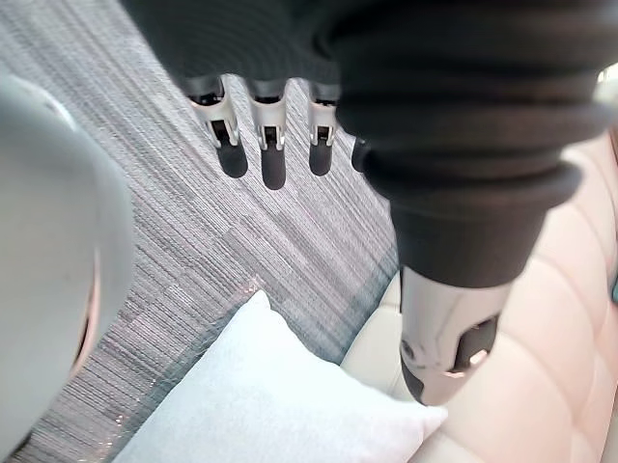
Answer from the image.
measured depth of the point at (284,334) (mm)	548
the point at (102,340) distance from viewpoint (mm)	467
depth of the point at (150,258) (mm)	510
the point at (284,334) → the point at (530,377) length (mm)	405
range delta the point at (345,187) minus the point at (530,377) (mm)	308
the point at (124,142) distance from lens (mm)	500
